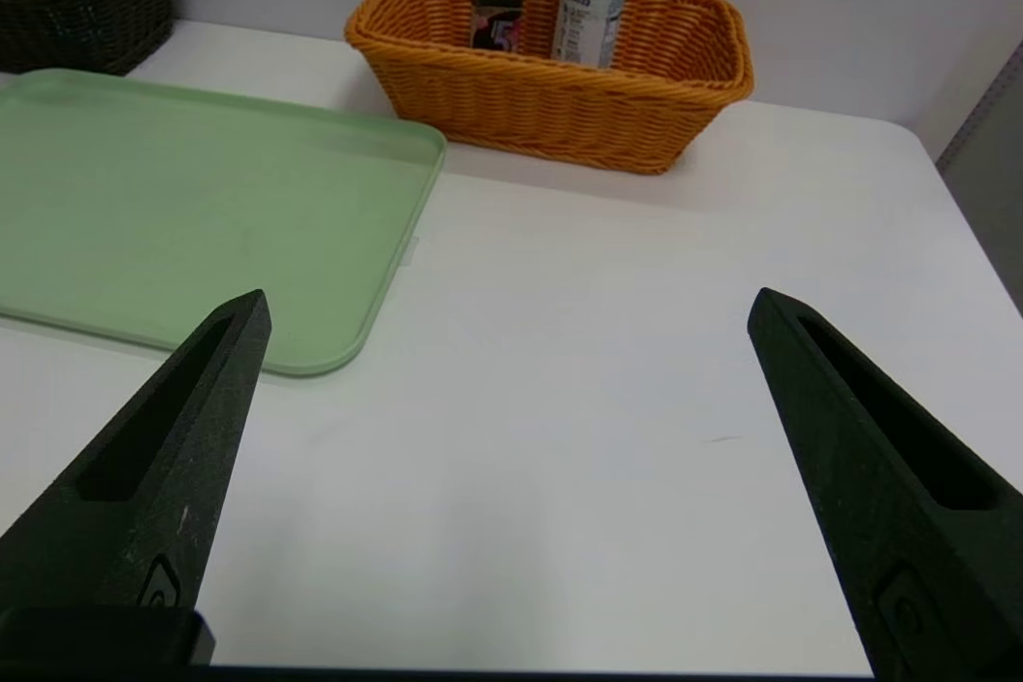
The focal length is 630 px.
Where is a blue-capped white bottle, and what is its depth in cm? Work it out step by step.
Pixel: (596, 16)
Endpoints: (559, 16), (618, 26)
Size in the image = √((618 − 559)² + (26 − 16)²) = 60 px
Real size ≈ 4.6 cm
Depth = focal length × real size / size in the image = 630 × 4.6 / 60 = 48.3 cm
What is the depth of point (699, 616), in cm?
26.6
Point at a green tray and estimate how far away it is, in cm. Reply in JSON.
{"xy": [110, 200], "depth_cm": 44.1}
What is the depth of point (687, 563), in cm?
28.2
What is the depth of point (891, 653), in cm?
7.5
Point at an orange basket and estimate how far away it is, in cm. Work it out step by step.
Pixel: (618, 117)
Endpoints: (346, 39), (748, 93)
Size in the image = √((748 − 346)² + (93 − 39)²) = 406 px
Real size ≈ 27.4 cm
Depth = focal length × real size / size in the image = 630 × 27.4 / 406 = 42.5 cm
